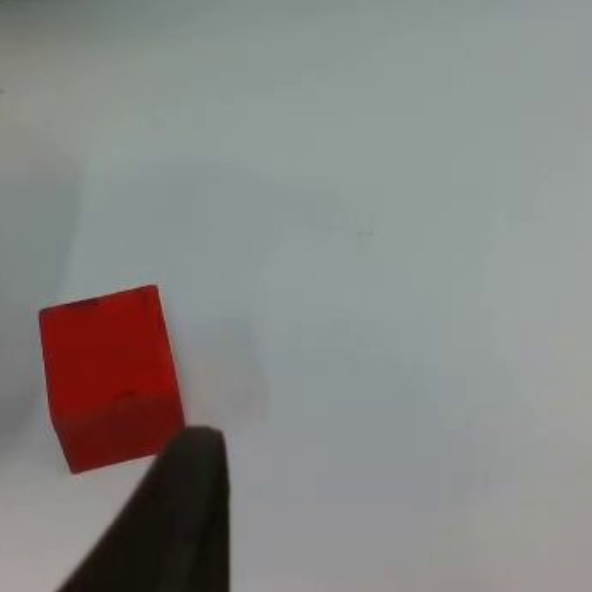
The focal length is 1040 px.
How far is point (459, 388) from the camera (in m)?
0.437
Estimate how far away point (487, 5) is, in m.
0.598
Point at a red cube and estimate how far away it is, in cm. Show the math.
Position in the image: (113, 393)
Edges: (92, 300), (127, 460)
Span in pixels = sqrt((127 - 92)**2 + (460 - 300)**2) = 164 px
Actual span ~ 6.6 cm
Distance from the camera = focal length * actual span / span in pixels = 1040 * 6.6 / 164 = 41.9 cm
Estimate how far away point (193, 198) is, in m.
0.511
